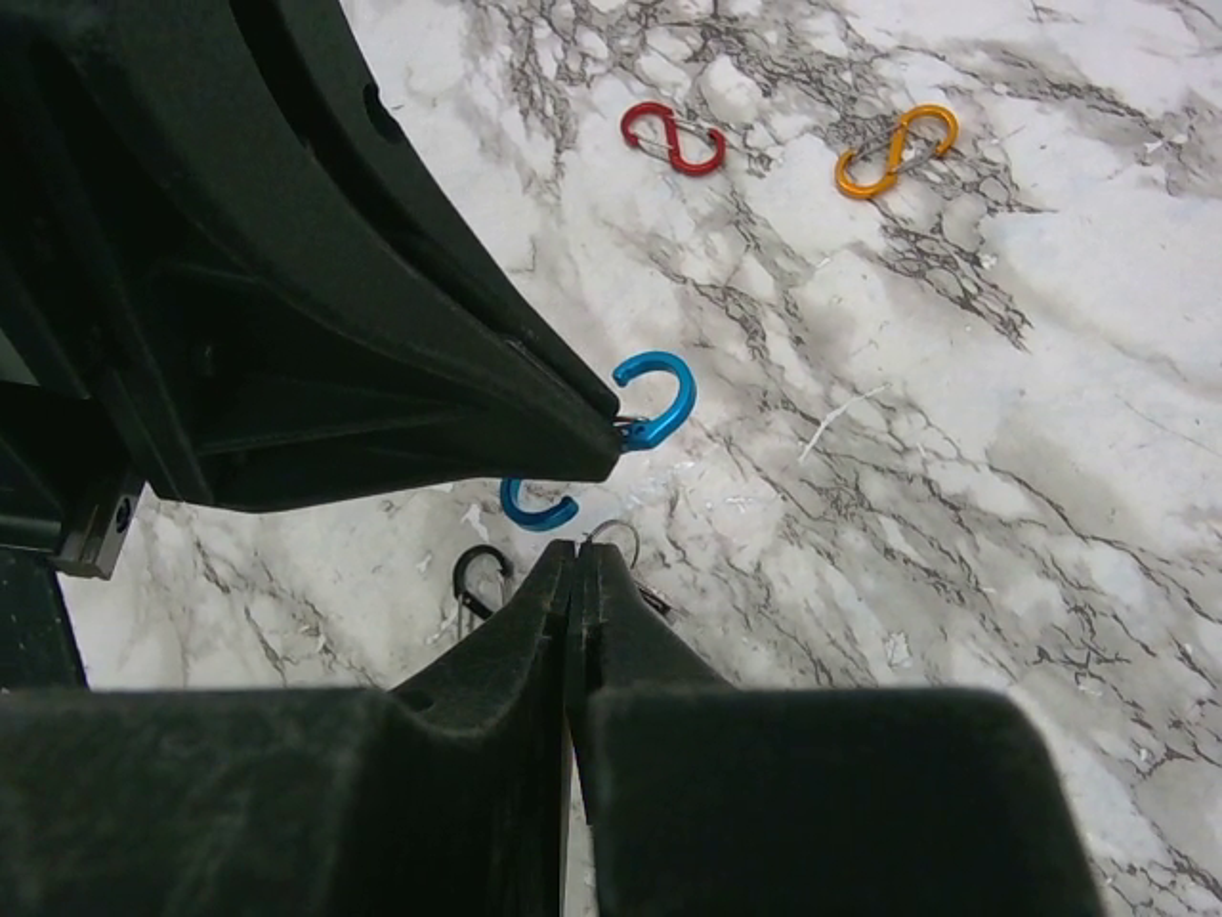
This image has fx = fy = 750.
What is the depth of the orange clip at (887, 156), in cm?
29.4
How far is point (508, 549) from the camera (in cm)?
28.4
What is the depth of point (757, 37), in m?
0.334
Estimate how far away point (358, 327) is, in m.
0.101
